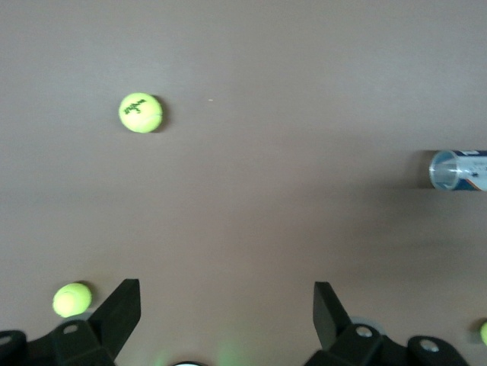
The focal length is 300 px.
| the can range from camera | 497 mm |
| object width the tennis ball at (139, 110) | 69 mm |
